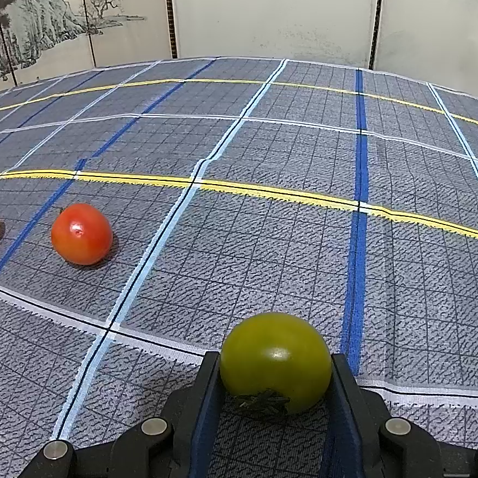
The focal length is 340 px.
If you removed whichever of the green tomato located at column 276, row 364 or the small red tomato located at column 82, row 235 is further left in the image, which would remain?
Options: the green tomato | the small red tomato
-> the green tomato
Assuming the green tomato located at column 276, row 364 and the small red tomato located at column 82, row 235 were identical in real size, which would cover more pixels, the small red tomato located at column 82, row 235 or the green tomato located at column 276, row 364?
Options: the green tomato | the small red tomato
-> the green tomato
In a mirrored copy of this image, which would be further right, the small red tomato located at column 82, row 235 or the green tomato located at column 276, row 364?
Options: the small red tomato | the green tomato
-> the small red tomato
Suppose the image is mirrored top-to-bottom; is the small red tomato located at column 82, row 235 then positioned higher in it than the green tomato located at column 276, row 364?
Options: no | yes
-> no
